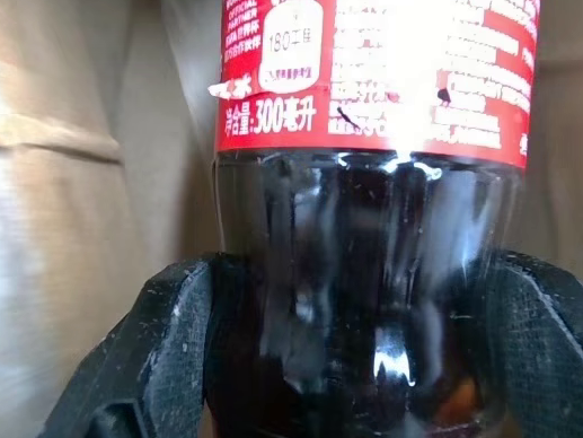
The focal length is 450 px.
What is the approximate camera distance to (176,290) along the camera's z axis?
0.076 meters

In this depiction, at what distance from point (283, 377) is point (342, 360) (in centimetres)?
1.1

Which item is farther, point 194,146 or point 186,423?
point 194,146

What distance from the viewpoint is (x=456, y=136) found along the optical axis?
68 mm

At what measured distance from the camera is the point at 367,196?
0.068 m

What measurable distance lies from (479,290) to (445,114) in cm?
3.3

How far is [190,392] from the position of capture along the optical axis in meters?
0.076

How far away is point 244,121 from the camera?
0.074 m

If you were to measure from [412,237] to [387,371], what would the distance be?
2.3 cm

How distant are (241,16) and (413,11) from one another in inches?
1.11

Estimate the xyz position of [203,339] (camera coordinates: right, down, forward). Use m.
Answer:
(-0.016, 0.022, 0.083)

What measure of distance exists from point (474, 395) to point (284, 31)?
0.234 ft

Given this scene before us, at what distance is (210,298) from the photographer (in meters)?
0.086

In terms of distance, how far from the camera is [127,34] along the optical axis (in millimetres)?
175

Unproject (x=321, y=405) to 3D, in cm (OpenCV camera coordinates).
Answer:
(0.5, 3.2, 7.5)

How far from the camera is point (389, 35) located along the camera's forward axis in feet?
0.240

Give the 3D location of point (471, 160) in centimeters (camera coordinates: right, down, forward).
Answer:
(2.8, -0.9, 7.0)

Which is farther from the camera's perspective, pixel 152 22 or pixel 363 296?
pixel 152 22

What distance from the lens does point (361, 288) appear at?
0.244 feet
